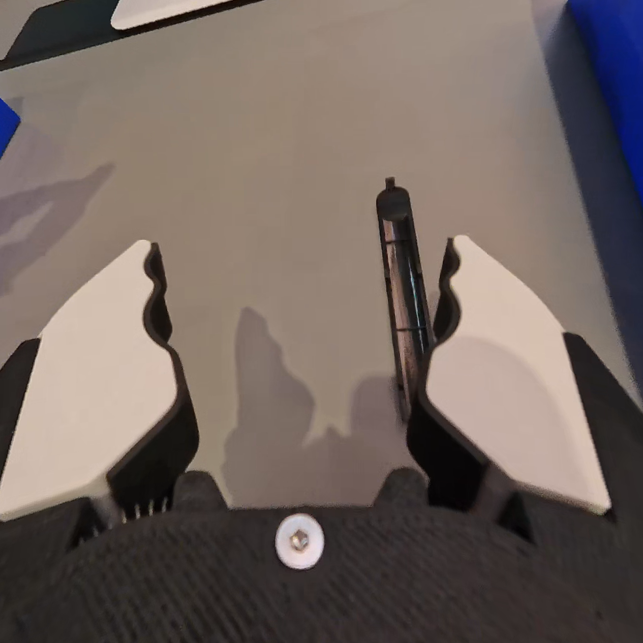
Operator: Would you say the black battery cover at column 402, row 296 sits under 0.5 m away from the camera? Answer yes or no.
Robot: Yes
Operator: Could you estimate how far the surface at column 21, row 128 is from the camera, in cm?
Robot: 37.3 cm
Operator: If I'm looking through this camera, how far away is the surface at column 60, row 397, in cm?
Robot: 7.5 cm
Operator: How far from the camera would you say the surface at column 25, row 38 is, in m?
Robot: 0.439 m
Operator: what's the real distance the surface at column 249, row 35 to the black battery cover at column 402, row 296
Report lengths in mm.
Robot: 281 mm
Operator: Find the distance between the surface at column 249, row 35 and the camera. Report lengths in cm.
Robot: 32.2 cm
